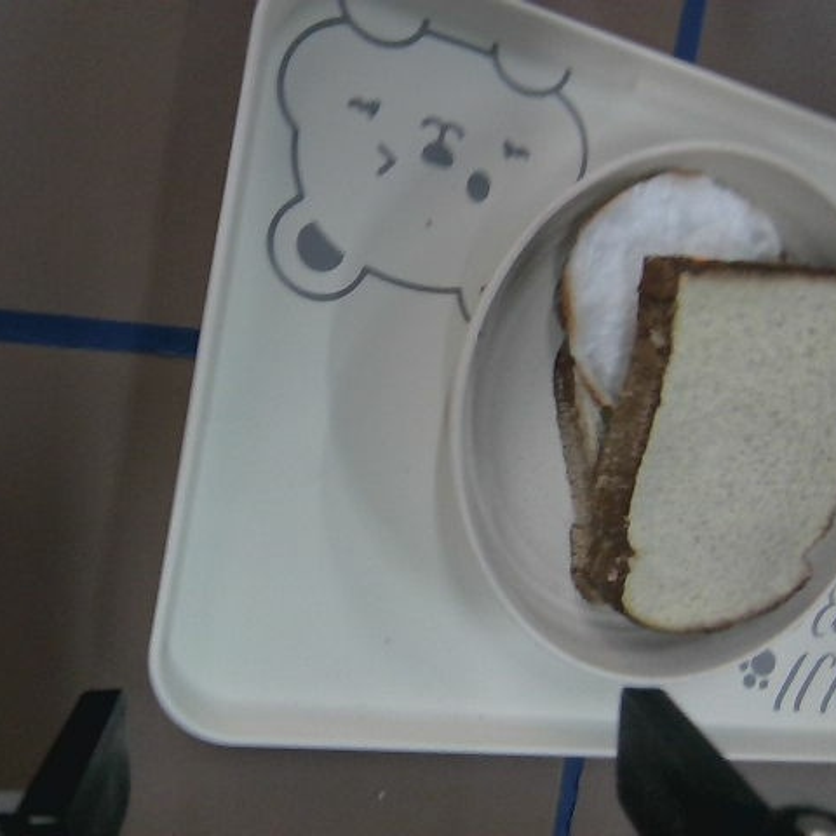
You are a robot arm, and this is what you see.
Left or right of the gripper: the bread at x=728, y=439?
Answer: Right.
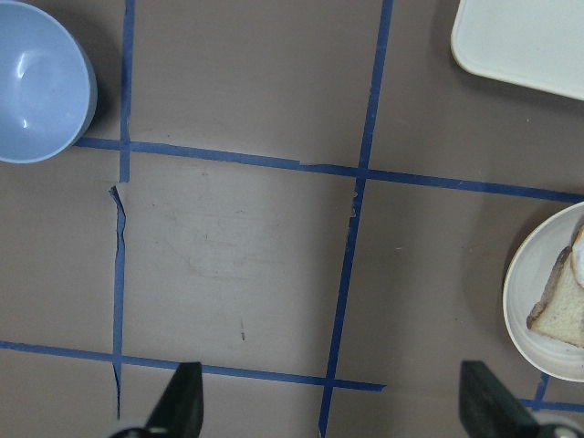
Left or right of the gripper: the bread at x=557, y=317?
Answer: Right.
